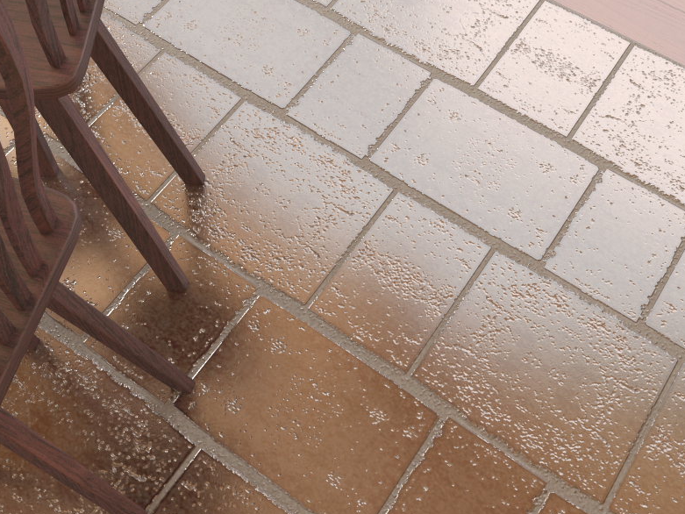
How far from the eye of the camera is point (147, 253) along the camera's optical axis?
1.79 meters

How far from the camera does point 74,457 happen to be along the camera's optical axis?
1785 millimetres

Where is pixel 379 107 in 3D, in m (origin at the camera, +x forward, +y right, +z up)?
(2.18, 0.10, 0.42)

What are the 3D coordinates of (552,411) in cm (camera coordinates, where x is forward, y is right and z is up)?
(183, 49, -36)

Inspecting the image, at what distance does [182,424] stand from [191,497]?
16cm

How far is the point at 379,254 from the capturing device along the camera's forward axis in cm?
199

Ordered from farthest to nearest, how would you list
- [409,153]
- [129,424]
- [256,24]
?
1. [256,24]
2. [409,153]
3. [129,424]

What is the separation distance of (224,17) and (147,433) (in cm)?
124

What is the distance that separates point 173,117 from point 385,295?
0.79m

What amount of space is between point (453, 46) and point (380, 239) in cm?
67

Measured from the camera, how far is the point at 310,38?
2.29m

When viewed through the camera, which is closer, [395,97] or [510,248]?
[510,248]

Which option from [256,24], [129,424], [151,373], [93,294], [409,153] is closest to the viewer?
[151,373]

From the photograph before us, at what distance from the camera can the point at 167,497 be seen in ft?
5.74

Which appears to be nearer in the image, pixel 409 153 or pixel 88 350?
pixel 88 350

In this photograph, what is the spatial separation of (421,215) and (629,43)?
0.86 metres

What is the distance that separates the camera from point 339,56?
2.26m

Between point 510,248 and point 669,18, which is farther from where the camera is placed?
point 669,18

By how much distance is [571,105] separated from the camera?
7.17ft

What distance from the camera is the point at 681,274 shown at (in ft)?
6.46

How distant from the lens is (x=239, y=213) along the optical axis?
2.04m

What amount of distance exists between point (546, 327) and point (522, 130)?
0.58 meters

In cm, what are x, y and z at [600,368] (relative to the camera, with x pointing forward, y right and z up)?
(187, 62, -27)
